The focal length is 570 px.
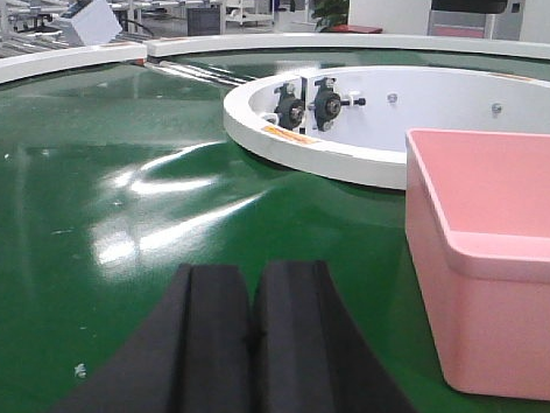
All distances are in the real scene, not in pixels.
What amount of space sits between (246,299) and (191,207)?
48.4 centimetres

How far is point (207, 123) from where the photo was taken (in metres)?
0.861

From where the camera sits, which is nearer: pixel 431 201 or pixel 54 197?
pixel 431 201

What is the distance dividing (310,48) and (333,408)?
155.2cm

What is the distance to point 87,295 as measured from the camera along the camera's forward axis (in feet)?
1.436

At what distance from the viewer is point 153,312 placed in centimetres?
10.2

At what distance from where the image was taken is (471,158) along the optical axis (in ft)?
1.733

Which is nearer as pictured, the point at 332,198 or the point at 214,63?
the point at 332,198

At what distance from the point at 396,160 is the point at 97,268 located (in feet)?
1.088

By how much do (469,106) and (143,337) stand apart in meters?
1.108

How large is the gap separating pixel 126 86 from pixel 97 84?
0.063 metres

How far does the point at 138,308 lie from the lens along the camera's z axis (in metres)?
0.428

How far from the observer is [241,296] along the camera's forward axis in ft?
0.364

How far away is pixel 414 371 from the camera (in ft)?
1.245

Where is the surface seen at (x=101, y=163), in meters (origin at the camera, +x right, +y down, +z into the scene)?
(-0.209, -0.051, 0.689)

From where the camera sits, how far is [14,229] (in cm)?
53.0

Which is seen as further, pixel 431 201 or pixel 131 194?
pixel 131 194

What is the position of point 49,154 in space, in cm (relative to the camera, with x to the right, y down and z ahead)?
(-28.3, -6.5, 71.4)

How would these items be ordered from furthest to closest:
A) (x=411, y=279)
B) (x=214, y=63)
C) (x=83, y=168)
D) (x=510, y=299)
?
(x=214, y=63)
(x=83, y=168)
(x=411, y=279)
(x=510, y=299)

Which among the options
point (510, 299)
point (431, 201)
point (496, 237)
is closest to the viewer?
point (510, 299)

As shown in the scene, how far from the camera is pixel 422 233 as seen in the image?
1.465ft

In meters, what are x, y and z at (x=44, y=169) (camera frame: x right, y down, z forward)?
(-0.269, -0.043, 0.666)

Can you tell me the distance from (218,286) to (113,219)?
1.525 feet
